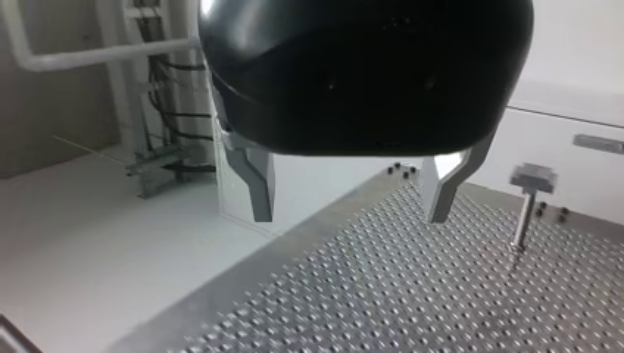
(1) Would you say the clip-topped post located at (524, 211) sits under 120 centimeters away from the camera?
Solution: Yes
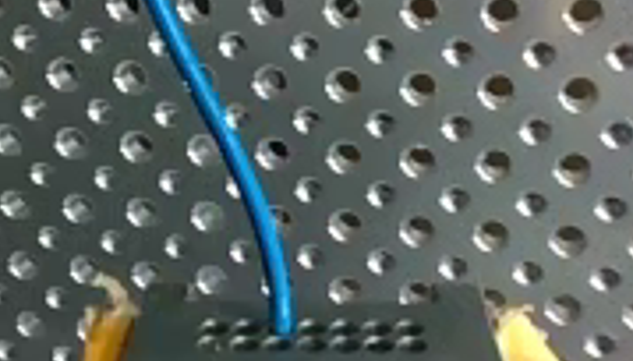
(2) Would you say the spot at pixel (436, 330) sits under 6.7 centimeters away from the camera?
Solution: No
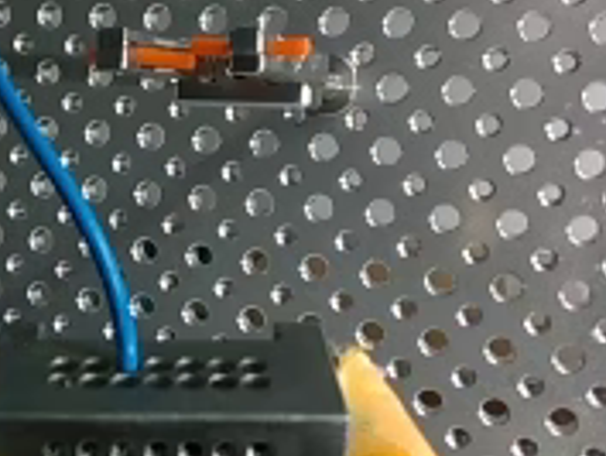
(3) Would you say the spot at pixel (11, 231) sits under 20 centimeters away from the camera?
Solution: No
